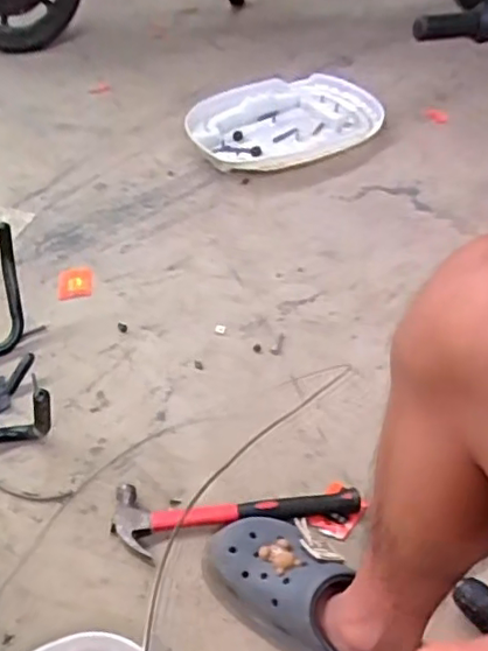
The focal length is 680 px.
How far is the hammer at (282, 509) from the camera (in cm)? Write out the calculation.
Opposite edges: (115, 509), (358, 514)
Real size across the line of sight ≈ 27.9 cm
Size in pixels = √((358 − 115)² + (514 − 509)²) = 243 px
Depth = focal length × real size / size in pixels = 680 × 27.9 / 243 = 78.1 cm
